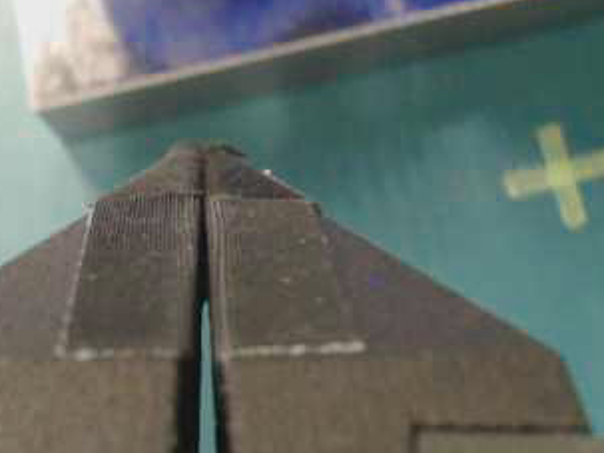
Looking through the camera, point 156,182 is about 5.4 inches away.
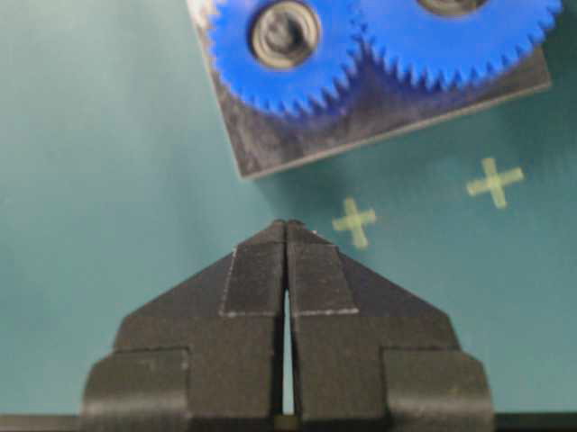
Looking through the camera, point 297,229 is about 5.6 inches away.
